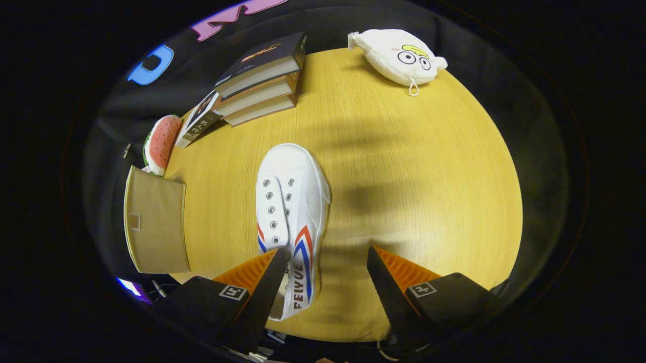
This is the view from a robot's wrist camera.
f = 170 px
The surface at (316, 75) is at a depth of 11.4 in.
The surface at (293, 304) sits 5.2 in from the camera.
Seen from the camera, the surface at (311, 281) lies at a depth of 5.8 in.
distance from the surface at (330, 191) to the surface at (221, 281) is roughly 6.5 in
The surface at (221, 281) appears at a camera distance of 3.0 in.
The surface at (214, 96) and the surface at (311, 281) sit about 19.2 in from each other.
The image puts the surface at (343, 166) at a depth of 8.4 in.
